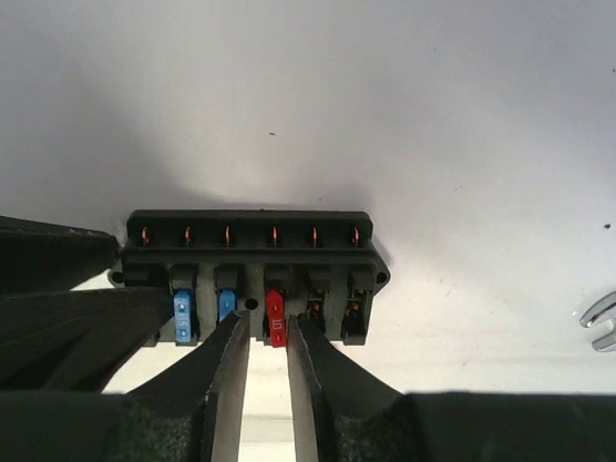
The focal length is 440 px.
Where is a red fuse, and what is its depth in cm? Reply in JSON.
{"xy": [276, 304], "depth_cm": 15.6}
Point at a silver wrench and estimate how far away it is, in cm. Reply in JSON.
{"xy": [611, 307], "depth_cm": 20.0}
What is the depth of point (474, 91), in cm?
15.4
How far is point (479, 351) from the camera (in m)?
0.214
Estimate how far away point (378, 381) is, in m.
0.086
